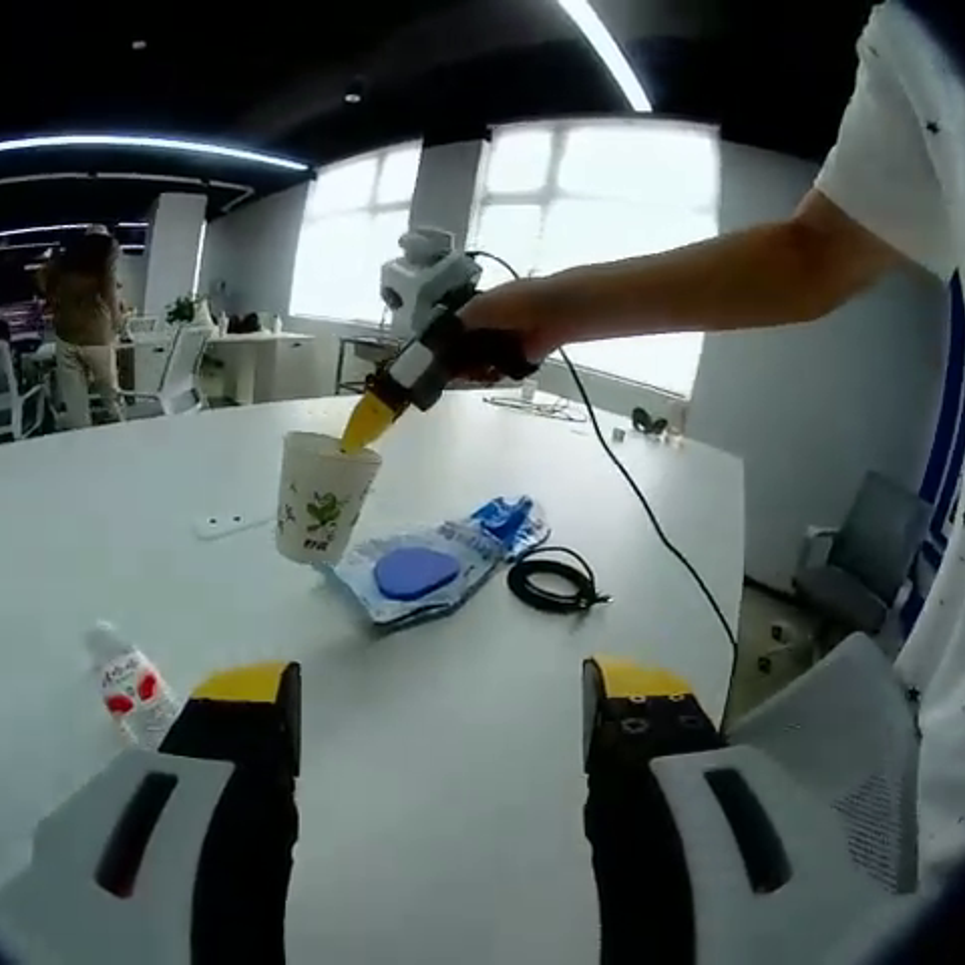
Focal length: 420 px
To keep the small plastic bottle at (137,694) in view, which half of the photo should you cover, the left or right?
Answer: right
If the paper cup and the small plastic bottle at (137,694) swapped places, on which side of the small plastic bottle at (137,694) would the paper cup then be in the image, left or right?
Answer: left
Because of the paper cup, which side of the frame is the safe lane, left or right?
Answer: right
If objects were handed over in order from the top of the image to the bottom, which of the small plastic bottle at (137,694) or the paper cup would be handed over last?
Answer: the small plastic bottle
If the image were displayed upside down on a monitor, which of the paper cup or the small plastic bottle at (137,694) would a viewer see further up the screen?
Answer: the small plastic bottle
